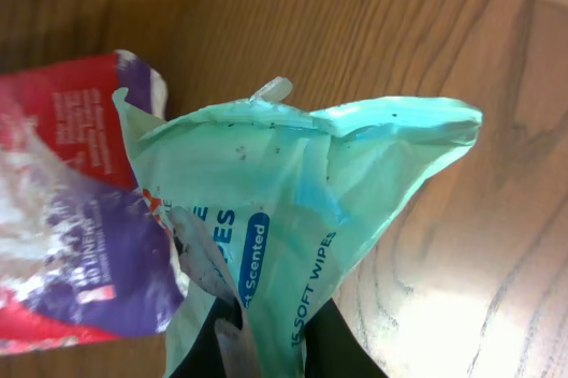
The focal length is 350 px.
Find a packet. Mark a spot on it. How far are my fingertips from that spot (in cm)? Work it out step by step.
Where the fingertips would meet: pixel (262, 311), depth ≈ 9.5 cm
Packet: pixel (49, 276), depth ≈ 15.2 cm
Ahead = object depth - fingertip depth = 15.2 - 9.5 = 5.7 cm
Right of the fingertips ≈ -9.4 cm
Down from the fingertips ≈ 0.6 cm
Distance = √(ahead² + right² + down²) = √(5.7² + (-9.4)² + 0.6²) = 11.0 cm
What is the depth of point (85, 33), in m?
0.210
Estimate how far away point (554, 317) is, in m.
0.213
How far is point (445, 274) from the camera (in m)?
0.213
